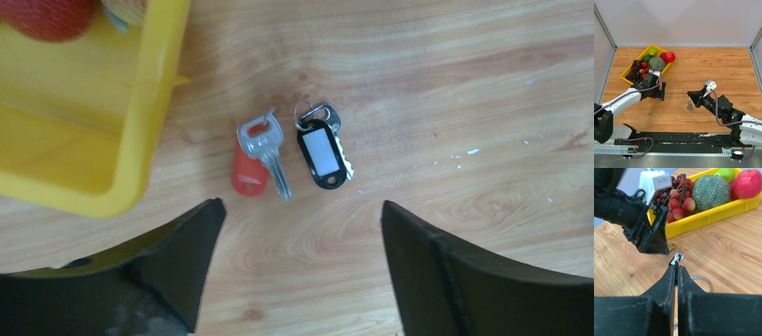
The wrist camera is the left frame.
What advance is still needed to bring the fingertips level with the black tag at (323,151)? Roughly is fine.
48mm
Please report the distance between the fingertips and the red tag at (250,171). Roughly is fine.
38mm
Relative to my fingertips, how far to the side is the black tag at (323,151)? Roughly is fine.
right 14mm
